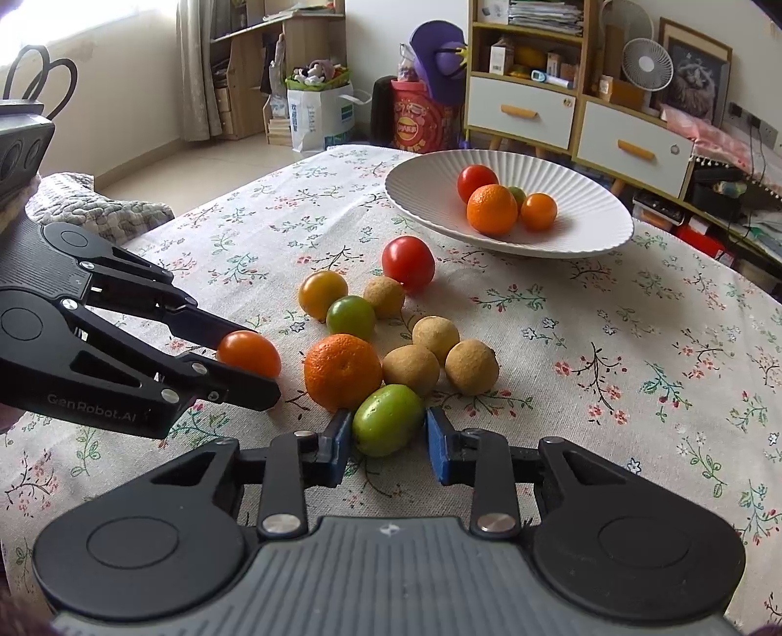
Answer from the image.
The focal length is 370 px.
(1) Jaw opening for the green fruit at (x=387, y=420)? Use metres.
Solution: Best guess: 0.032 m.
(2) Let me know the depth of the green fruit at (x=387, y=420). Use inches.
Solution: The camera is 5.2 in from the green fruit at (x=387, y=420).
